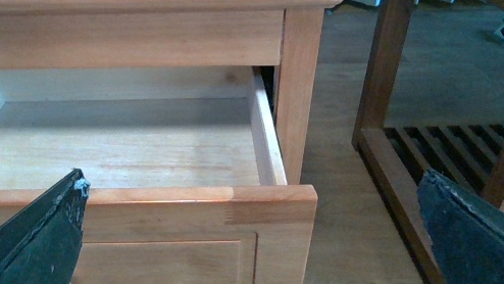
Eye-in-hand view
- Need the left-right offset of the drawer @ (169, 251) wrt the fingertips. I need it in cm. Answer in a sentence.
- It's 3.9cm to the left.
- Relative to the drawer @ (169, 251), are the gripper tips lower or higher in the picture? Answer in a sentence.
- The gripper tips are higher in the picture.
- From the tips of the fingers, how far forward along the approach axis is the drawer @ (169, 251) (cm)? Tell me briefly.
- About 11.9cm, forward only.
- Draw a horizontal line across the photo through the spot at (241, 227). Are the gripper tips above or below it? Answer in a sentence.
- In the photo, the gripper tips are above the spot at (241, 227).
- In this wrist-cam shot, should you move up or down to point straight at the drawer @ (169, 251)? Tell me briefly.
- In the picture, down.
